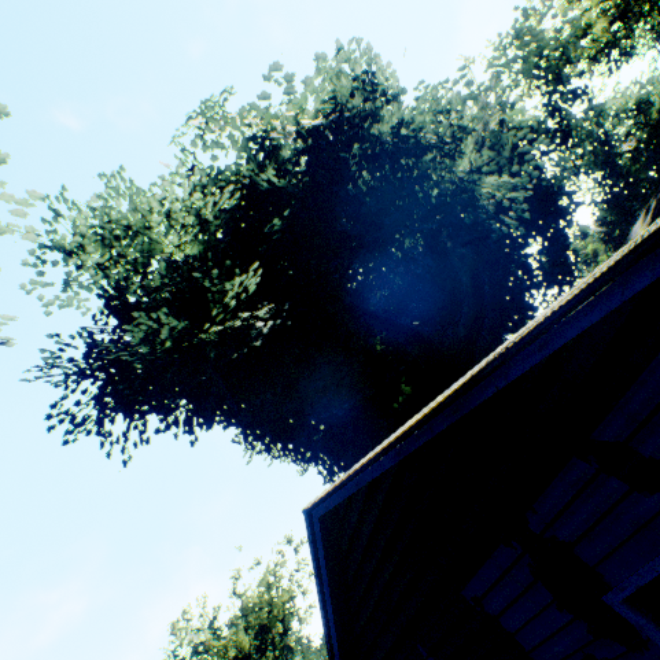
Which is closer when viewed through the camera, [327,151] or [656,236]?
[656,236]

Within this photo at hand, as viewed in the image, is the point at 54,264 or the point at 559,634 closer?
the point at 559,634

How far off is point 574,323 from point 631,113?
321 feet

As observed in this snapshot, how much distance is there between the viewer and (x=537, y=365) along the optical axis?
11.6ft

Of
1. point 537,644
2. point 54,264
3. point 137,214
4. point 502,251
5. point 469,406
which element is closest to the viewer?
point 469,406

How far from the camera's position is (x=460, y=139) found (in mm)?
16317

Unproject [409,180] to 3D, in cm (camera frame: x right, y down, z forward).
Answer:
(320, -584, 1732)

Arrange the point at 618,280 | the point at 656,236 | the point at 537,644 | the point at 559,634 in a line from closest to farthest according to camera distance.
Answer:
the point at 656,236
the point at 618,280
the point at 559,634
the point at 537,644

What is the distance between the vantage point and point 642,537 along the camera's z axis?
335cm

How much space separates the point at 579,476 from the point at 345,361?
53.9ft

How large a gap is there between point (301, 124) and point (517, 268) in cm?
1226

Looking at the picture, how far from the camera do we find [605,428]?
328 centimetres

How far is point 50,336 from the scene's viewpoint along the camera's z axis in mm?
14822

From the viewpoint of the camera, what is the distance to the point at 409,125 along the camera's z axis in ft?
54.0

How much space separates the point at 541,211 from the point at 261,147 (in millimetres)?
14957

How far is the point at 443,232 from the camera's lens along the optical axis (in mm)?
22108

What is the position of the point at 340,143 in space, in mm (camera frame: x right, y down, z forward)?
(542, -7572, 18271)

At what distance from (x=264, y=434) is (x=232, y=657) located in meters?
24.1

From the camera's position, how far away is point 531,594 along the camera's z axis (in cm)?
446

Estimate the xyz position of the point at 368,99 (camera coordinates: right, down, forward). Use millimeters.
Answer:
(1581, -8911, 17396)

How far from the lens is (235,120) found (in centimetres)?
1909

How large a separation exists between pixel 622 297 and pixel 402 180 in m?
14.2

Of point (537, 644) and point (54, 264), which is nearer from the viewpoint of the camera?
point (537, 644)
